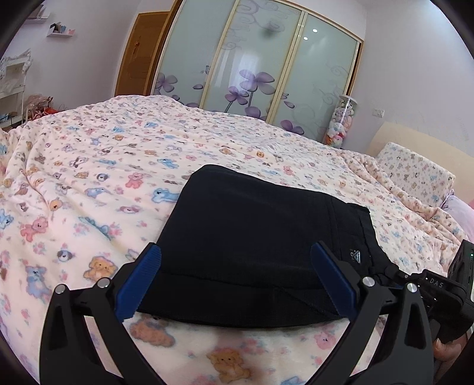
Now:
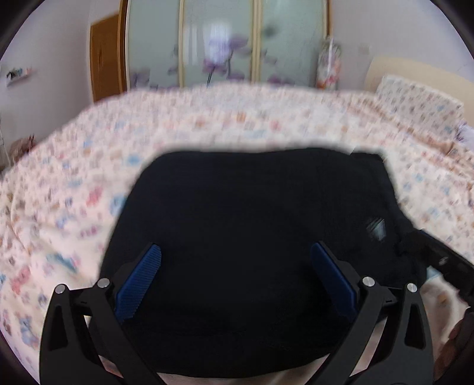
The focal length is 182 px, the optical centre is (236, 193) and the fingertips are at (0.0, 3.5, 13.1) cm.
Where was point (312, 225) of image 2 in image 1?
[314, 241]
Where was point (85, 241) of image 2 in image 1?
[124, 216]
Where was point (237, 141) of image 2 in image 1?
[257, 172]
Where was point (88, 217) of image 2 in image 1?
[125, 197]
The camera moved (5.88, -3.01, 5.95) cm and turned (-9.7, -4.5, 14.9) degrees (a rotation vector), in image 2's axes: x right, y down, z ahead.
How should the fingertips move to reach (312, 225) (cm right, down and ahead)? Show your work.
Match in image 1: (314, 241)
Lens distortion: small
With the camera's turn undone = (314, 241) rotated by (9.7, 4.5, -14.9) degrees = (336, 187)
Parallax in y = 187 - 225 = -38 px
Pixels from centre = 187 - 193 = -6 px
Depth = (focal length * move down - pixels from centre * move ahead) / parallax = (182 * (-3.01) - (-6) * 5.95) / (-38) = (-547.82 - (-35.7)) / (-38) = -512.12 / (-38) = 13.5 cm
Right of the camera ~ 6.1 cm
Down from the camera ~ 2.5 cm
From the fingertips = (right, down, depth) - fingertips = (6.1, 2.5, 13.5) - (0.0, 3.5, 13.1) = (6.1, -1.0, 0.4) cm
Between the fingers? no
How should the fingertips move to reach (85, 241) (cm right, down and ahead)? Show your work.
Match in image 1: (124, 216)
Lens distortion: too large to triangulate
Depth ~ 14.9 cm
Right of the camera ~ -17.2 cm
Down from the camera ~ 5.5 cm
From the fingertips = (right, down, depth) - fingertips = (-17.2, 5.5, 14.9) - (0.0, 3.5, 13.1) = (-17.2, 2.0, 1.8) cm
Between the fingers? no
